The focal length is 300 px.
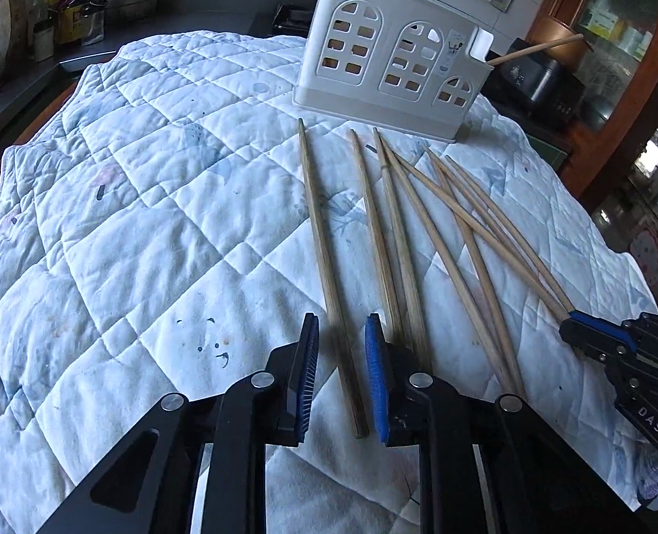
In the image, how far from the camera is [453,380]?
0.137 m

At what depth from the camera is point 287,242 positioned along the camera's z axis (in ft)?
0.540

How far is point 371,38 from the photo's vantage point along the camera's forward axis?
203 mm

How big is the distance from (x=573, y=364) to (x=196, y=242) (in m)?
0.268

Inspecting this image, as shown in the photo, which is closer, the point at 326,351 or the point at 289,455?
the point at 289,455

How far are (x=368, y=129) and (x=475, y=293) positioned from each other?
0.603 ft

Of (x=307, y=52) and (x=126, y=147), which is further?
(x=307, y=52)

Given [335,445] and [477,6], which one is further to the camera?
[477,6]

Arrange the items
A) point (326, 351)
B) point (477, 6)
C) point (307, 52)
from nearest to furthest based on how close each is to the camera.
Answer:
point (326, 351)
point (307, 52)
point (477, 6)

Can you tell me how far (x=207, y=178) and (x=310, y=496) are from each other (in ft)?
0.609

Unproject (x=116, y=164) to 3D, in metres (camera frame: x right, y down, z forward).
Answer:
(-0.156, -0.070, 0.167)

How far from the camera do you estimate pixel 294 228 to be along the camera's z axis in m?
0.171

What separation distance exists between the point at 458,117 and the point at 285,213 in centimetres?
23.9

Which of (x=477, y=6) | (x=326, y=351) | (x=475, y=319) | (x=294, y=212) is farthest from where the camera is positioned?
(x=477, y=6)

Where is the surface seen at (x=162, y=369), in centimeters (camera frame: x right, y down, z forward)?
(-7.2, 4.5, 10.9)

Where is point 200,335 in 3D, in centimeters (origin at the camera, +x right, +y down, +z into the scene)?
(-5.7, 3.1, 12.2)

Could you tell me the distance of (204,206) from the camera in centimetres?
16.5

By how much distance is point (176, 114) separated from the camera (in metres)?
0.215

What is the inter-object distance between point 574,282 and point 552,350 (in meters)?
0.108

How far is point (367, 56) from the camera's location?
21.9 cm

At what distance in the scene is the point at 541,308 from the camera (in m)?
0.186

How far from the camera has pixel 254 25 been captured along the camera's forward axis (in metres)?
0.550

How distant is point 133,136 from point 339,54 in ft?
0.630
